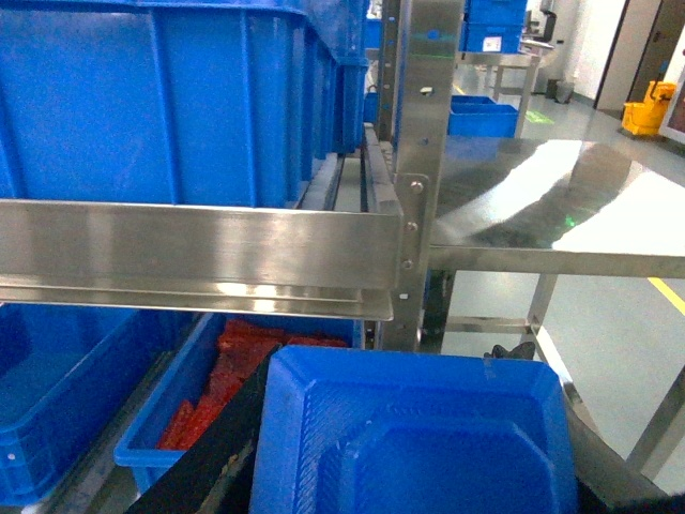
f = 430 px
(1) Estimate the distance from the camera to the spot at pixel (445,39).
Solution: Around 39.8 cm.
(2) Which of these is closer to the viewer: the spot at pixel (587,462) or the spot at pixel (116,50)?
Solution: I'd say the spot at pixel (587,462).
(3) When you look at this photo, can you tell me which of the two, the spot at pixel (232,442) or the spot at pixel (87,106), is positioned farther away from the camera that took it?
Solution: Looks like the spot at pixel (87,106).
